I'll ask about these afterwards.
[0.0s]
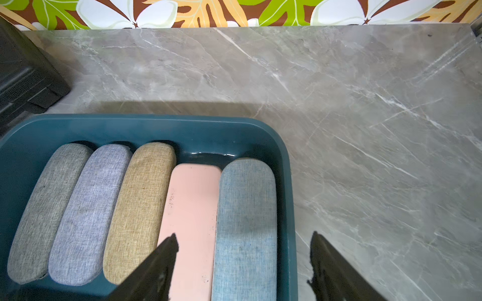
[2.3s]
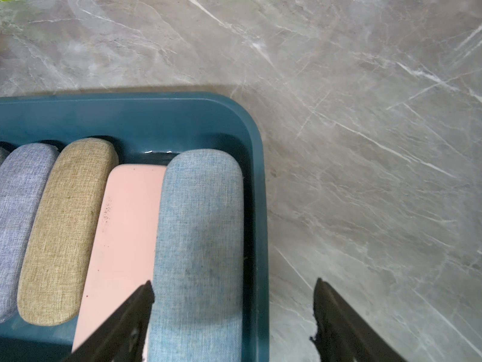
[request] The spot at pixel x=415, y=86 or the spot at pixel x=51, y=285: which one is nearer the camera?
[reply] The spot at pixel x=51, y=285
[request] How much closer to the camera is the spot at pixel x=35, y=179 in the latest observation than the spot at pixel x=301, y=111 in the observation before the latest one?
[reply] 9.5 centimeters
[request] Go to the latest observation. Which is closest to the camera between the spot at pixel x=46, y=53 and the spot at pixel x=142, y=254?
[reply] The spot at pixel x=142, y=254
